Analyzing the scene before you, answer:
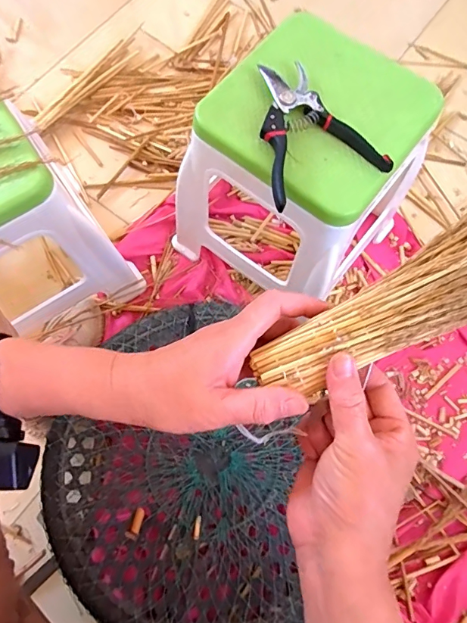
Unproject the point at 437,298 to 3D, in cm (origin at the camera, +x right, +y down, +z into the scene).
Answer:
(11.4, -0.7, 24.0)

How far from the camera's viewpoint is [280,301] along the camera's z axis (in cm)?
26.6

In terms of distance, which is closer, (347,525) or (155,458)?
(347,525)

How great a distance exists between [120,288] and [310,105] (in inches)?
16.83

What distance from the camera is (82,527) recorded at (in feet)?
1.485

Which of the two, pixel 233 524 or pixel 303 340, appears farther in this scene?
pixel 233 524

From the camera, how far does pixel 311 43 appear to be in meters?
0.549

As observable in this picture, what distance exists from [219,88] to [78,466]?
47.4cm

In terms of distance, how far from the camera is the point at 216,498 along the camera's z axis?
476mm

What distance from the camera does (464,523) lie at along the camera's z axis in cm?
65.4

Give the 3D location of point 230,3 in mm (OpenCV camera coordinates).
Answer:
(-7, -706, 991)

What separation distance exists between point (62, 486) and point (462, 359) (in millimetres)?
675

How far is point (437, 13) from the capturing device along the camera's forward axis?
1014 millimetres

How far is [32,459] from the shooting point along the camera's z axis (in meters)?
0.284

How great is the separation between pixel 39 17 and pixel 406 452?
1.669m

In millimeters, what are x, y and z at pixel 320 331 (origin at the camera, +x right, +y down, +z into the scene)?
(52, 12, 256)

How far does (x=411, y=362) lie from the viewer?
763 mm

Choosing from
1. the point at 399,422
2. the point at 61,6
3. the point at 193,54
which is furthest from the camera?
the point at 61,6

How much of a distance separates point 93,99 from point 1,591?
0.880 metres

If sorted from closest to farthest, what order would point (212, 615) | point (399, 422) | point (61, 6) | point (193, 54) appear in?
point (399, 422) < point (212, 615) < point (193, 54) < point (61, 6)

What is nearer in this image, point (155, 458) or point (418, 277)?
point (418, 277)

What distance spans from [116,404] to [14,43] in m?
1.050

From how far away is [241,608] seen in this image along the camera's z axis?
437 mm
